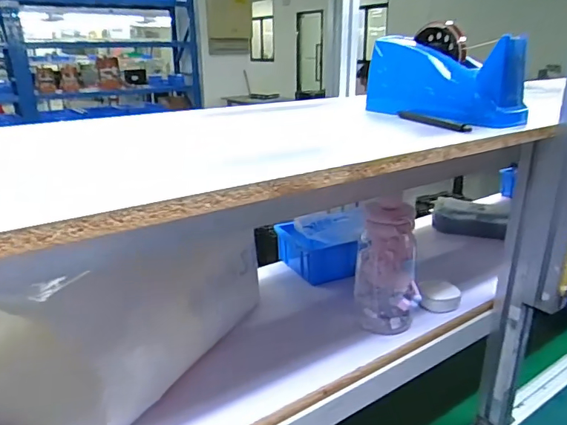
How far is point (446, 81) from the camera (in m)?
0.59
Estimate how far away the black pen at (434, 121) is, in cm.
58.1
